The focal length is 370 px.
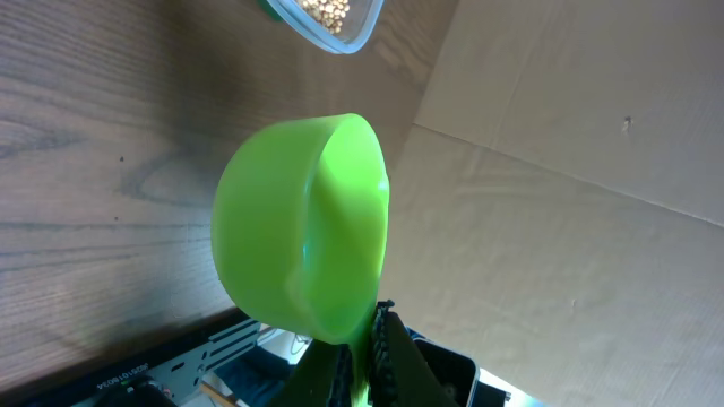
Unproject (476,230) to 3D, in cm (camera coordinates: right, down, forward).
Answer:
(21.9, 5.1, 72.1)

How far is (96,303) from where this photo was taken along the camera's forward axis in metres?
0.294

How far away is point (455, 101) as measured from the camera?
0.721m

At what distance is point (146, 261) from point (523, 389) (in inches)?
27.67

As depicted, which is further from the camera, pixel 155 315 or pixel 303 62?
pixel 303 62

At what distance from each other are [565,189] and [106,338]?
68.2 cm

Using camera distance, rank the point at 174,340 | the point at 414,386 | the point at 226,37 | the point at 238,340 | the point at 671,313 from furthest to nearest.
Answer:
the point at 671,313, the point at 238,340, the point at 174,340, the point at 226,37, the point at 414,386

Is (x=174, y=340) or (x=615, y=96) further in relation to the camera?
(x=615, y=96)

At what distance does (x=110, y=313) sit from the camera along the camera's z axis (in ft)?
1.013

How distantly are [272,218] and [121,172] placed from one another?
0.254 metres

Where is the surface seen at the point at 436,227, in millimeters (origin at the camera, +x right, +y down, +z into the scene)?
(146, 49, 758)

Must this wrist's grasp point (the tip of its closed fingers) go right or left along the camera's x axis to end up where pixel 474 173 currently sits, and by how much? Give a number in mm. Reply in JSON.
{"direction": "right", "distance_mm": 214}

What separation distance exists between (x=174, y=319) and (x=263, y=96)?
247 millimetres

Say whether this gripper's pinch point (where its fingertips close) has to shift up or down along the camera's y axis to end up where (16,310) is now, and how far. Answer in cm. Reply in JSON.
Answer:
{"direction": "down", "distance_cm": 3.8}

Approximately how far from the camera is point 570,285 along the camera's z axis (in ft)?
2.153

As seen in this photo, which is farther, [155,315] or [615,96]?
[615,96]

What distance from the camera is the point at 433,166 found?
0.749 m

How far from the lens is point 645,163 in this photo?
0.594m

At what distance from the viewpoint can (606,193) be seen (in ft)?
2.038

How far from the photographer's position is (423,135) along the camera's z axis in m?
0.754

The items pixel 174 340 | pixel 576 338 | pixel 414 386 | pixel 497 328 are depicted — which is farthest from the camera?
pixel 497 328

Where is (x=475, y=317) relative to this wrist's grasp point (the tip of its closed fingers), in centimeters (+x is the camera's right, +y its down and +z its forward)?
(22.3, 19.4, 64.1)

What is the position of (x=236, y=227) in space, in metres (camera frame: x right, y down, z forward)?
(-0.026, 0.005, 0.075)

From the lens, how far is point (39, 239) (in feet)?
0.781

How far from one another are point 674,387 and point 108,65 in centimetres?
86.2

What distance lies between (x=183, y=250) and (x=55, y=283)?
0.348ft

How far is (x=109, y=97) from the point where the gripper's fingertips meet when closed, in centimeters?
24.5
